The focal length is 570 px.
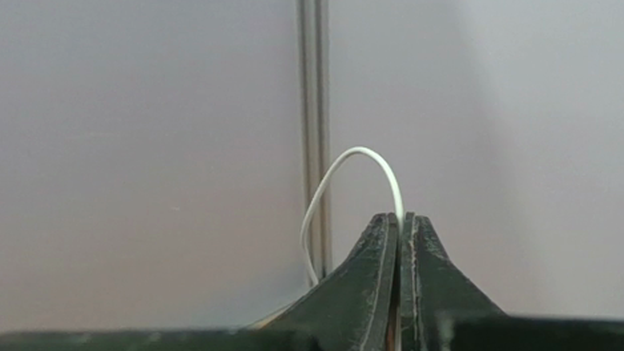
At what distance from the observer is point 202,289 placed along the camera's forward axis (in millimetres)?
897

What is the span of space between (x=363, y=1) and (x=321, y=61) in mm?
136

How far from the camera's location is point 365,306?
86 mm

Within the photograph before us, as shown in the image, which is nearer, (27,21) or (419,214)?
(27,21)

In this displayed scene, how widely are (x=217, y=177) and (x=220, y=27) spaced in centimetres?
21.0

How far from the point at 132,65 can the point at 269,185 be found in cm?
28.1

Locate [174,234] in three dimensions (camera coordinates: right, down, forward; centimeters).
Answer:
(-18.3, 8.1, 82.5)

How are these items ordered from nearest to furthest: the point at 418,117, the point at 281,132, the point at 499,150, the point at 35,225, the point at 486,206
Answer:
the point at 499,150
the point at 486,206
the point at 418,117
the point at 35,225
the point at 281,132

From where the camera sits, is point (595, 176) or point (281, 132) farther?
point (281, 132)

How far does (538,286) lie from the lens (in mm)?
584

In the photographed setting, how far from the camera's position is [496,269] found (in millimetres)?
630

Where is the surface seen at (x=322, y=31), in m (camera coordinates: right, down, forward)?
(0.017, -0.193, 0.765)

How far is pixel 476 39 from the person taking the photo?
0.549 meters

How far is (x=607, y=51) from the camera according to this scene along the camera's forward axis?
0.437 m

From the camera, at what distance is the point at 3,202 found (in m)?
0.677

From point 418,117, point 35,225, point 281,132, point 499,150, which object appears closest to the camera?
point 499,150

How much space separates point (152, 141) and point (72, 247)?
0.159 metres

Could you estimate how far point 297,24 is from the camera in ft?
2.577

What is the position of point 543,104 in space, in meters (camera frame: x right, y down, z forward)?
(0.216, -0.066, 0.507)

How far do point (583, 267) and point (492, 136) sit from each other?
15.8 cm

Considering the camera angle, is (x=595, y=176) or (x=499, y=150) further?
(x=499, y=150)

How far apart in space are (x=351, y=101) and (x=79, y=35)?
1.065 ft

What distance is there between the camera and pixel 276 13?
0.765 m
